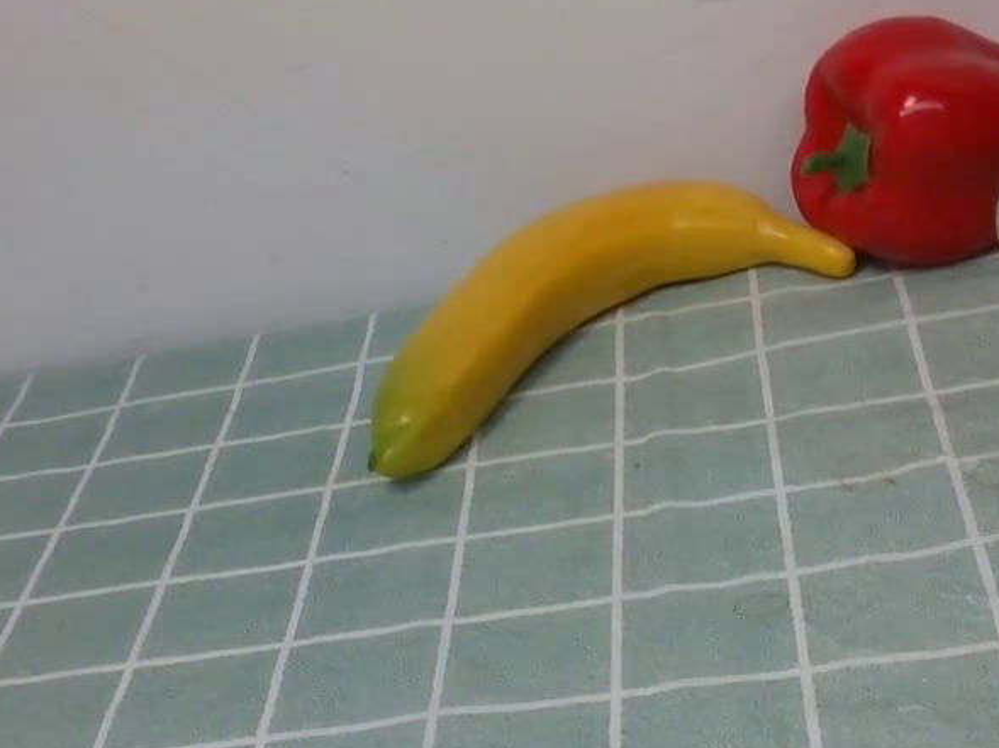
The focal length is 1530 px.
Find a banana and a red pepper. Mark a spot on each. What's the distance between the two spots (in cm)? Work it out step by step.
Banana: pixel (587, 302), depth ≈ 52.9 cm
Red pepper: pixel (933, 133), depth ≈ 47.8 cm
Difference across the image ≈ 11.4 cm
Depth difference = 52.9 − 47.8 = 5.1 cm
Straight-line distance = √(difference across the image² + depth difference²) = √(11.4² + 5.1²) = 12.5 cm
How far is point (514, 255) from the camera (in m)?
0.517
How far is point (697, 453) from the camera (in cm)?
46.0
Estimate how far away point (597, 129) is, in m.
0.547
